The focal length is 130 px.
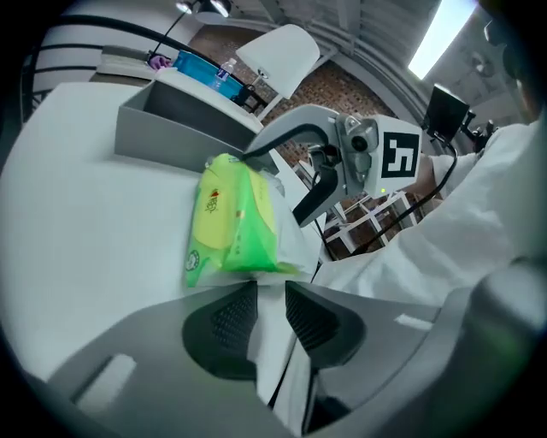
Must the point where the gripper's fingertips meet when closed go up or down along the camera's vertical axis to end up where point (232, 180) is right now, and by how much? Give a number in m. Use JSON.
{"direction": "up", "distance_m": 0.086}

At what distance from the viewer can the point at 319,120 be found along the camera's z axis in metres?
0.111

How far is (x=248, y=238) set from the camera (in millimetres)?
83

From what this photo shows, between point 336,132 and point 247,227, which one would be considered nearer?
point 247,227

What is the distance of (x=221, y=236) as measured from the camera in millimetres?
84

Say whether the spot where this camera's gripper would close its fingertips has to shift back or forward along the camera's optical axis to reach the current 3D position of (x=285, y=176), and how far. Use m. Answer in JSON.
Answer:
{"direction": "forward", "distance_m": 0.364}

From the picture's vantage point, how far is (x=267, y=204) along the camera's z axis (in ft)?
0.356

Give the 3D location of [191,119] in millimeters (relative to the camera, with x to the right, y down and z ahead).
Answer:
(-159, -191, 187)

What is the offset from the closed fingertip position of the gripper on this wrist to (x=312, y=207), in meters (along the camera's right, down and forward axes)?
(0.045, -0.068, 0.061)

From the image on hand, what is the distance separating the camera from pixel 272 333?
0.116m

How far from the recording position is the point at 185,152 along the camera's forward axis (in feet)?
0.426

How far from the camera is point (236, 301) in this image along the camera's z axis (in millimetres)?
75

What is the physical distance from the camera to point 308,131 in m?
0.118

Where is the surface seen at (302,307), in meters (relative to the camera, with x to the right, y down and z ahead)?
(0.021, 0.067, 0.084)

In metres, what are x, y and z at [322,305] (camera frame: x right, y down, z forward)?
(0.028, 0.050, 0.063)

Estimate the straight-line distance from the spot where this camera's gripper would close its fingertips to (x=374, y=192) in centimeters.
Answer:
13.9

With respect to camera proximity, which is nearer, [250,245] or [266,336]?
[250,245]

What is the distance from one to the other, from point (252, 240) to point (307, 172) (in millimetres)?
1450

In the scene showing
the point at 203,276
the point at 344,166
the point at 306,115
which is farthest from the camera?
the point at 344,166

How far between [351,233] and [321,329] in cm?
237.4

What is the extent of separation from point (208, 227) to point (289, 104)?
8.822ft

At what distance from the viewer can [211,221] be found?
9.2 centimetres

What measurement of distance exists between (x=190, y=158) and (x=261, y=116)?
8.620 ft

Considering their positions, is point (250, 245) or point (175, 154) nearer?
point (250, 245)

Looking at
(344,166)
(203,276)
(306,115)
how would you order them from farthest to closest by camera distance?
(344,166), (306,115), (203,276)

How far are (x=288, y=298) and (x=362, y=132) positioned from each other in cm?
17.1

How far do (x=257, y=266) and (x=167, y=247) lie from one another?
0.084 m
